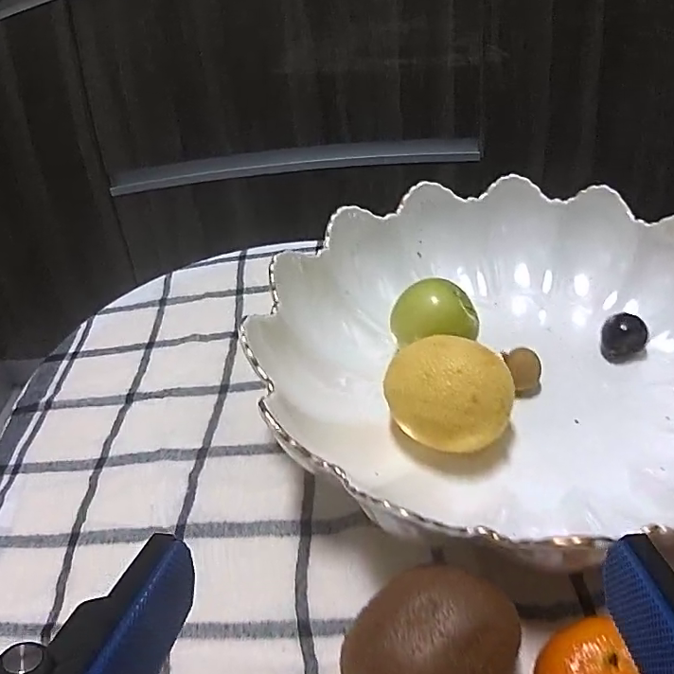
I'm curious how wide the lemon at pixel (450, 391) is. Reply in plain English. The physical width of the lemon at pixel (450, 391) comes out to 6.0 cm.
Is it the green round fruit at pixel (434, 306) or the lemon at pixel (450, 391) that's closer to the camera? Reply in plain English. Looking at the green round fruit at pixel (434, 306) and the lemon at pixel (450, 391), what sits nearer the lens is the lemon.
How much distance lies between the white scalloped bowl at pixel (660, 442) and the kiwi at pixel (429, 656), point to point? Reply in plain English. The white scalloped bowl at pixel (660, 442) and the kiwi at pixel (429, 656) are 17.7 cm apart.
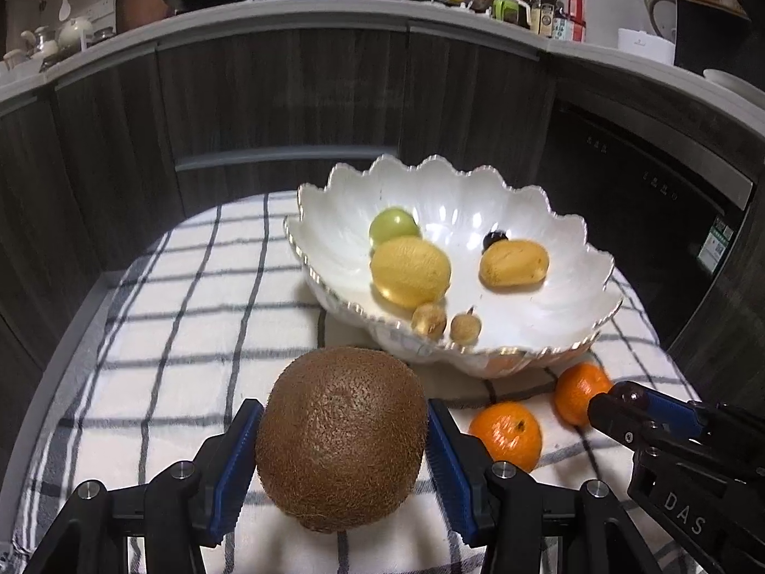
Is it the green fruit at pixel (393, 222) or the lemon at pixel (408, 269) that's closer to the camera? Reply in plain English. Looking at the green fruit at pixel (393, 222) and the lemon at pixel (408, 269), what sits nearer the lens is the lemon.
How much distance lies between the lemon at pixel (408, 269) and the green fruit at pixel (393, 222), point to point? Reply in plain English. The lemon at pixel (408, 269) and the green fruit at pixel (393, 222) are 7.0 cm apart.
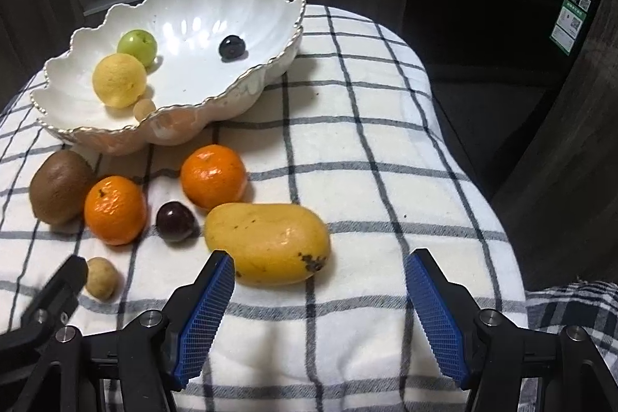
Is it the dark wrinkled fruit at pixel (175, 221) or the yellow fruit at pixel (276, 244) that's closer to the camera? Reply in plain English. Looking at the dark wrinkled fruit at pixel (175, 221) and the yellow fruit at pixel (276, 244), what sits nearer the lens is the yellow fruit.
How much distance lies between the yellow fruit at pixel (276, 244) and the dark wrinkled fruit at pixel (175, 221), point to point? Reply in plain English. The yellow fruit at pixel (276, 244) and the dark wrinkled fruit at pixel (175, 221) are 7.3 cm apart.
